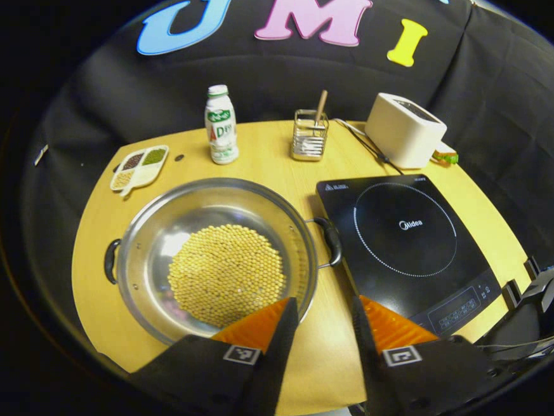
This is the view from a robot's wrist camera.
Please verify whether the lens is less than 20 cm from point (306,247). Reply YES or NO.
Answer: NO
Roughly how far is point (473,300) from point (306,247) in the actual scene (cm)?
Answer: about 28 cm
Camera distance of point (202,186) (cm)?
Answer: about 32 cm
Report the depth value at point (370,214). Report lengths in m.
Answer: about 0.28 m
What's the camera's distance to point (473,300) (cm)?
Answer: about 16 cm
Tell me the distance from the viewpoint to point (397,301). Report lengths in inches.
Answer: about 7 in
